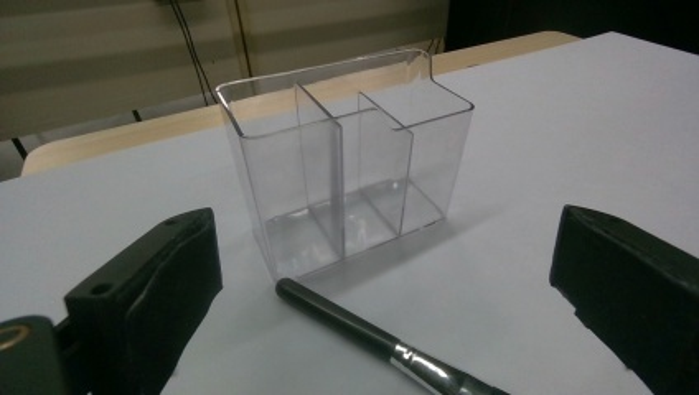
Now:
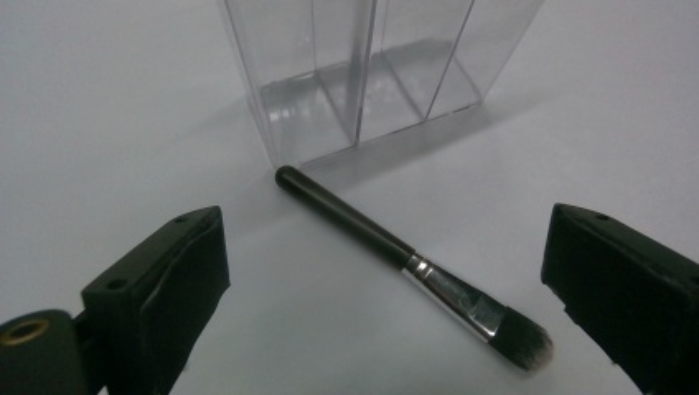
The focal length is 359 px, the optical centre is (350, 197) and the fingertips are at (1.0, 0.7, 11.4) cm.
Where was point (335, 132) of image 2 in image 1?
[325, 250]
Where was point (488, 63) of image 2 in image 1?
[439, 185]
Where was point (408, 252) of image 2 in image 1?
[392, 343]
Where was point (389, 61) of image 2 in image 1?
[366, 195]
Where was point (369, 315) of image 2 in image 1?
out of view
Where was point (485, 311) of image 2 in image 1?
[472, 392]
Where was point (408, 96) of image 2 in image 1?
[383, 218]
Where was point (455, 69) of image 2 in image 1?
[416, 193]
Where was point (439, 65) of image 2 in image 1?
[402, 190]
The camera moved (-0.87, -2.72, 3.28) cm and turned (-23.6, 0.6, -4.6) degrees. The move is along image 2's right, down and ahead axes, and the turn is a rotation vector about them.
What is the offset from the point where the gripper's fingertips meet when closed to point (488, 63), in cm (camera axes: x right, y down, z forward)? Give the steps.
In image 1: (439, 185)
Lens distortion: small
With the camera's turn undone = (439, 185) rotated by (23.6, -0.6, 4.6) degrees = (451, 34)
Parallax in x = 451 - 488 = -37 px
Pixels from centre = 451 - 350 = 101 px
Depth = (focal length * move right - pixels from centre * move ahead) / parallax = (359 * (-0.87) - 101 * 3.28) / (-37) = (-312.33 - 331.28) / (-37) = -643.61 / (-37) = 17.4 cm
Right of the camera ≈ 6.8 cm
Down from the camera ≈ -6.6 cm
Offset = (right, down, depth) - fingertips = (6.8, -6.6, 17.4) - (1.0, 0.7, 11.4) = (5.8, -7.3, 6.0) cm
Would the fingertips close on that exact spot? no
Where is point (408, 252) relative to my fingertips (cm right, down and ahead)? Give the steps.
In image 1: (392, 343)
Lens distortion: small
With the camera's turn undone = (392, 343) rotated by (23.6, -0.6, 4.6) degrees = (380, 190)
Parallax in y = 190 - 252 = -62 px
Pixels from centre = 190 - 197 = -7 px
Depth = (focal length * move down - pixels from centre * move ahead) / parallax = (359 * (-2.72) - (-7) * 3.28) / (-62) = (-976.48 - (-22.96)) / (-62) = -953.52 / (-62) = 15.4 cm
Right of the camera = (x - centre x) * depth / focal length = (408 - 350) * 15.4 / 359 = 2.5 cm
Down from the camera = (y - centre y) * depth / focal length = (252 - 197) * 15.4 / 359 = 2.4 cm
Offset = (right, down, depth) - fingertips = (2.5, 2.4, 15.4) - (1.0, 0.7, 11.4) = (1.5, 1.7, 4.0) cm
Would the fingertips close on that exact spot? no
